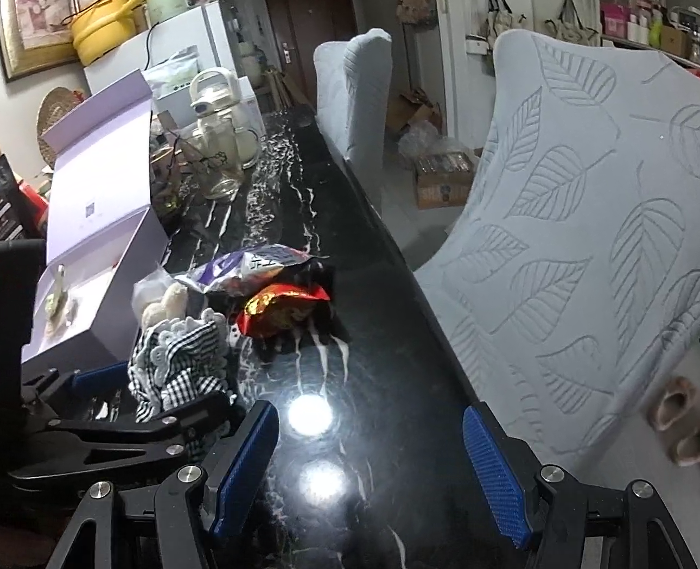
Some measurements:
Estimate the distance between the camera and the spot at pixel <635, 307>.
about 9.6 inches
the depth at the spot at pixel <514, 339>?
about 15.5 inches
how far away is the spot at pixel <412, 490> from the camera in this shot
about 5.7 inches
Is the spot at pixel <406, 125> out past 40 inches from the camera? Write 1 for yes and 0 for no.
1
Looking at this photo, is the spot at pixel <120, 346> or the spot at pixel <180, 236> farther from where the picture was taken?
the spot at pixel <180, 236>
